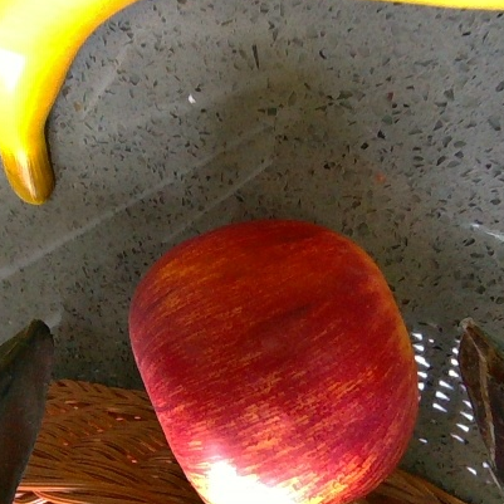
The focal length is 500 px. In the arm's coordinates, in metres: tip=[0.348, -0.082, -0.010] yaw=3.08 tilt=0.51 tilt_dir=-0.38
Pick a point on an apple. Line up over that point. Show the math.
Apple: pixel (272, 346)
Spot straight below the gripper: (252, 335)
Error right in the image ≈ 0.003 m
Error up in the image ≈ -0.002 m
Image right, in the arm's axes = (cos(yaw), sin(yaw)) = (cos(3.08), sin(3.08)) = (-0.998, 0.062)
Image up, in the arm's axes = (-sin(yaw), cos(yaw)) = (-0.062, -0.998)
Move = error right * image right + error up * image up = 0.003 * (-0.998, 0.062) + (-0.002) * (-0.062, -0.998) = (-0.003, 0.002) m
Target = tip + move = (0.348, -0.082) + (-0.003, 0.002) = (0.345, -0.080) m
Length of the move = sqrt((-0.003)^2 + 0.002^2) = 0.004 m
Lined up to begin with (within 0.02 m)? 0.004 < 0.02, so yes
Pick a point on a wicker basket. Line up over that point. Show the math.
Wicker basket: pixel (103, 470)
Spot straight below the gripper: (252, 335)
Error right in the image ≈ -0.041 m
Error up in the image ≈ -0.057 m
Image right, in the arm's axes = (cos(yaw), sin(yaw)) = (cos(3.08), sin(3.08)) = (-0.998, 0.062)
Image up, in the arm's axes = (-sin(yaw), cos(yaw)) = (-0.062, -0.998)
Move = error right * image right + error up * image up = -0.041 * (-0.998, 0.062) + (-0.057) * (-0.062, -0.998) = (0.044, 0.054) m
Target = tip + move = (0.348, -0.082) + (0.044, 0.054) = (0.392, -0.028) m
Length of the move = sqrt(0.044^2 + 0.054^2) = 0.070 m
Lined up to begin with (within 0.02 m)? 0.070 >= 0.02, so no
